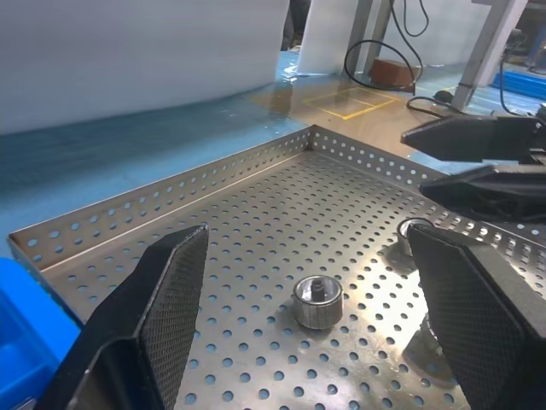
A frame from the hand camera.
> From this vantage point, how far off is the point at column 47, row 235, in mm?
~253 mm
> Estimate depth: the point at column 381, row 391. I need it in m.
~0.202 m
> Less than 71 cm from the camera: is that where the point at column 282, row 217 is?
yes
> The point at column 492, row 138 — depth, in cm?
~19.2 cm
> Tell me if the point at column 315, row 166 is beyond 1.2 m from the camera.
no
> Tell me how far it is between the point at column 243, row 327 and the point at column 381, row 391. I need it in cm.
~9.7 cm
